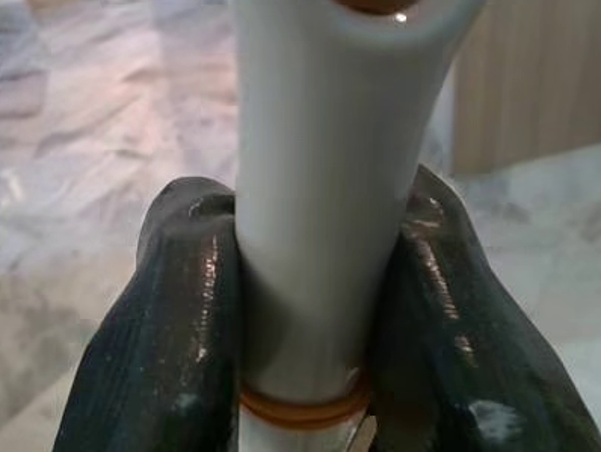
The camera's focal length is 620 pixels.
the depth at the spot at pixel [471, 245]? -> approximately 77 millimeters
the depth at the spot at pixel [268, 393]? -> approximately 87 millimeters
the depth at the spot at pixel [480, 265]? -> approximately 74 millimeters
the depth at the spot at pixel [258, 449]? -> approximately 98 millimeters
the depth at the spot at pixel [278, 274]? -> approximately 73 millimeters
the depth at the spot at pixel [249, 194]? -> approximately 70 millimeters
